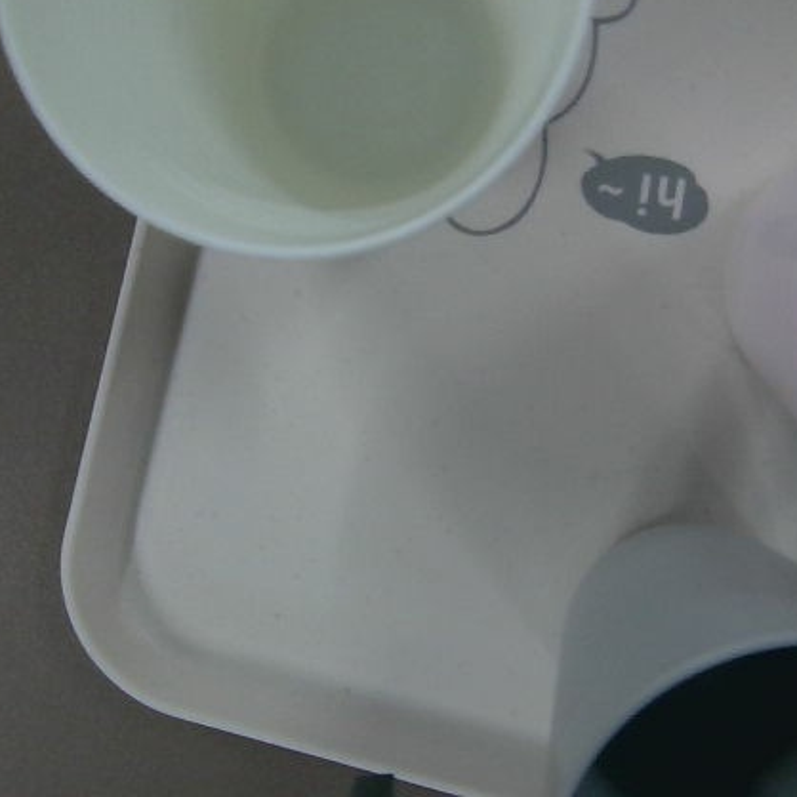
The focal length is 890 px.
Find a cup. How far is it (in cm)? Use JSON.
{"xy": [290, 71], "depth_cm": 19.4}
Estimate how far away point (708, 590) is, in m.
0.15
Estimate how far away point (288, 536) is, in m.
0.21
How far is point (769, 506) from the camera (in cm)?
20.3
